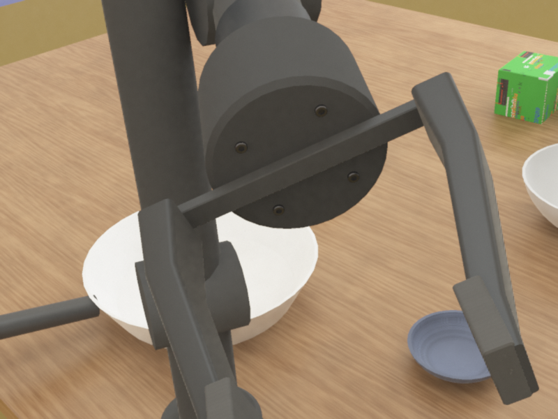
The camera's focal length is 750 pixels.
Give me the range from the camera to the box at (528,87). Report lengths in centimetres. Leave out the unit.
107
What's the camera's distance to the bowl at (447,348) (centimetres)? Leave out the unit.
69
Can you see whether the spot at pixel (120,273) or the spot at pixel (284,121) is farther from the camera?
spot at pixel (120,273)
farther from camera: the spot at pixel (303,306) or the spot at pixel (189,288)?
spot at pixel (303,306)
Give me the range from the camera to the spot at pixel (395,66). Report lengths in centimetres. Leave out the unit.
130
Compute the depth of the spot at pixel (113,294) in camera coordinates. Report lengths in centimetres. Leave out the unit.
78
Quick one: depth of the spot at pixel (444,355) (centimetres)? Leave out the unit.
68
